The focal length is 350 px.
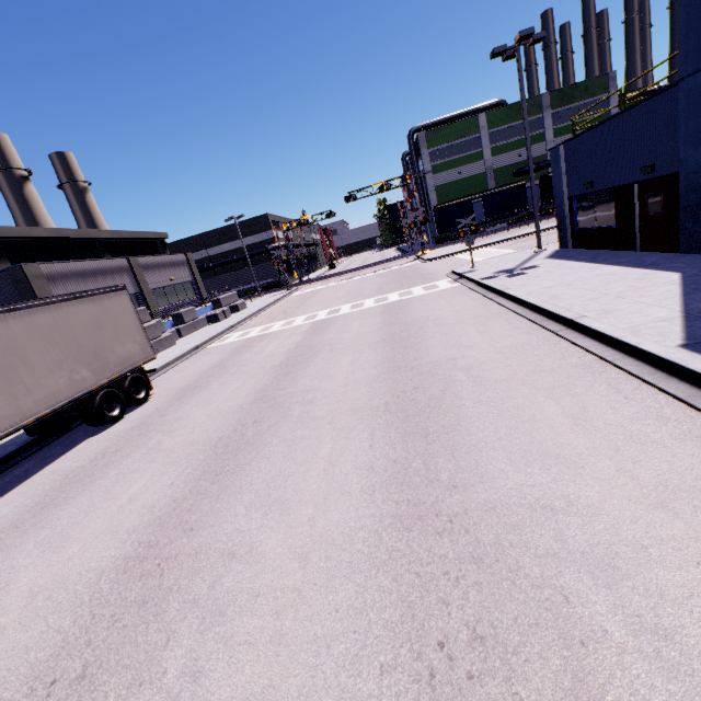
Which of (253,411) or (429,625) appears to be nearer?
(429,625)

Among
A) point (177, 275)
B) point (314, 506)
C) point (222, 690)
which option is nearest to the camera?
point (222, 690)

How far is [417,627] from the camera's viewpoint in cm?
301

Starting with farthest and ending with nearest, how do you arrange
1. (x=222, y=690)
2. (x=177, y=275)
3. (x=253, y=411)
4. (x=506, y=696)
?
(x=177, y=275) > (x=253, y=411) > (x=222, y=690) > (x=506, y=696)

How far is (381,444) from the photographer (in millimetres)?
5848

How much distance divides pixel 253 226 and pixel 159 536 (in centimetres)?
5377

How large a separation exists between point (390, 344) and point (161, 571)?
8207 mm

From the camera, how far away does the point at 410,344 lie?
1060 centimetres

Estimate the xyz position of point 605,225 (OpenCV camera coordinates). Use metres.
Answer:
(11.03, -5.43, 15.19)

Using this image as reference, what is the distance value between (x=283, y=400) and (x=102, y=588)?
5.07 meters

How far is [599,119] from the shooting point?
1790 inches

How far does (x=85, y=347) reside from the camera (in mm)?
10359

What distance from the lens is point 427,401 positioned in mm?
6852

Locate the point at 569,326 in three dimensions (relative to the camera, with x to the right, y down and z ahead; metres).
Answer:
(5.23, -0.56, 8.39)

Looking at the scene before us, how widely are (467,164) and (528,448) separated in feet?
173

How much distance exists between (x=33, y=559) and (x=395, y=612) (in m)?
5.76

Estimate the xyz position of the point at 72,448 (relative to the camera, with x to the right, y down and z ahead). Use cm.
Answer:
(-769, 272, 971)

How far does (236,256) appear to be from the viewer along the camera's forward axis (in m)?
53.1

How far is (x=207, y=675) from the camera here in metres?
3.09

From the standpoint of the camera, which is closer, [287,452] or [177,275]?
[287,452]

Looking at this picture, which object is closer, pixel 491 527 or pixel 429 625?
pixel 429 625

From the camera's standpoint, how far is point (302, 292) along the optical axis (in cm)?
3788

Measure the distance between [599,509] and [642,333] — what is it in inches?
181
